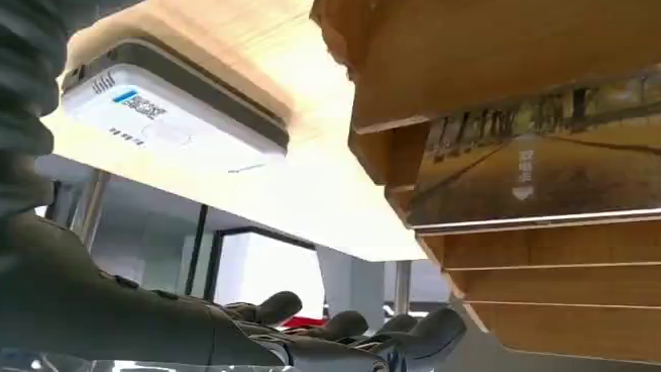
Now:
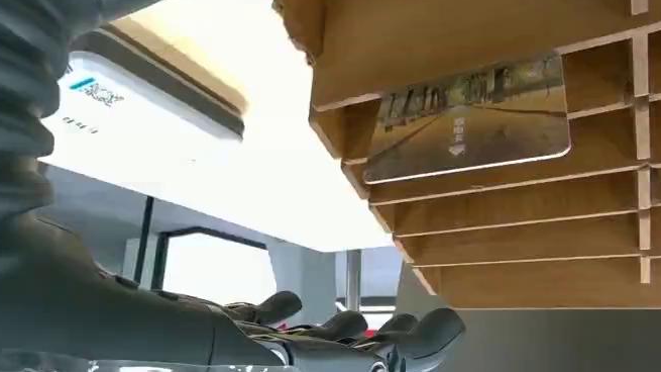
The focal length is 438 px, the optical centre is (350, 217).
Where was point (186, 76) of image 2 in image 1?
[230, 87]
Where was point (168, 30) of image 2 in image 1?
[210, 41]
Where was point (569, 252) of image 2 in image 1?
[655, 301]
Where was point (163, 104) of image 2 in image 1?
[206, 116]
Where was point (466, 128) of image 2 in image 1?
[535, 165]
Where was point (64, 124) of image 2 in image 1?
[111, 136]
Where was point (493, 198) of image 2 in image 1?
[562, 233]
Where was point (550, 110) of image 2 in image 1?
[650, 146]
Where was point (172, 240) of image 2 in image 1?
[226, 238]
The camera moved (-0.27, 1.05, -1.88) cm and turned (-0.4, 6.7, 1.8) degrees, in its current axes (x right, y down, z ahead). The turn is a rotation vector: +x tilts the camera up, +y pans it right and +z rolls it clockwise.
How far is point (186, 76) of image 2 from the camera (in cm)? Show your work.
Match in image 1: (230, 87)
Lens distortion: small
Corrected for the turn = (230, 87) rotated by (0.4, -6.7, -1.8) degrees = (168, 83)
Shift in x = 168 - 186 = -18 px
Pixels from centre = 168 - 350 = -182 px
Depth = (focal length * move right - pixels from centre * move ahead) / shift = (438 * (-0.27) - (-182) * (-1.88)) / (-18) = (-118.26 - 342.16) / (-18) = -460.42 / (-18) = 25.6 cm
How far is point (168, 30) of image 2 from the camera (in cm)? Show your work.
Match in image 1: (210, 41)
Lens distortion: small
Corrected for the turn = (210, 41) rotated by (0.4, -6.7, -1.8) degrees = (145, 35)
Shift in x = 145 - 168 = -23 px
Pixels from centre = 145 - 350 = -205 px
Depth = (focal length * move right - pixels from centre * move ahead) / shift = (438 * (-0.27) - (-205) * (-1.88)) / (-23) = (-118.26 - 385.4) / (-23) = -503.66 / (-23) = 21.9 cm
